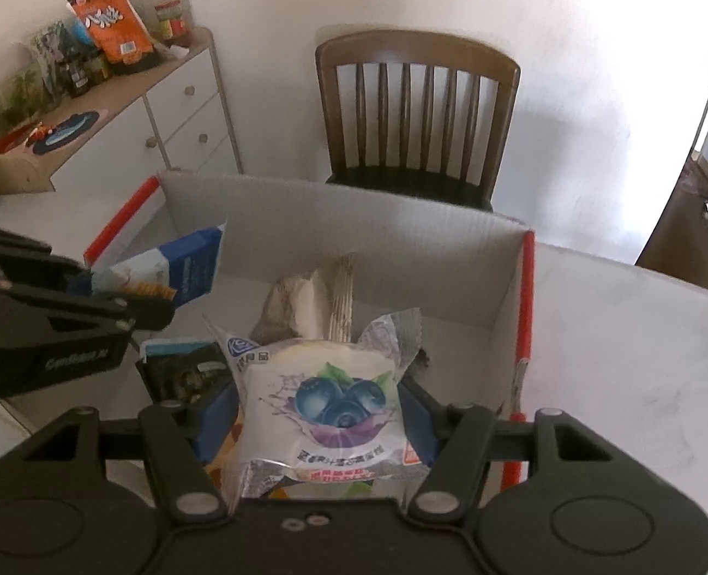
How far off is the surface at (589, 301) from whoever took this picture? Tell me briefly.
That's 12.9 inches.

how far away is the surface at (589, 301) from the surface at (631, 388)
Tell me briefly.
~3.6 inches

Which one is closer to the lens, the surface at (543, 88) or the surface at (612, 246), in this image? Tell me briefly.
Should be the surface at (543, 88).

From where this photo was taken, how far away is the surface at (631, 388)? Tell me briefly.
It's 10.7 inches away.

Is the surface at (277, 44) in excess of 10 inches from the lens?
yes

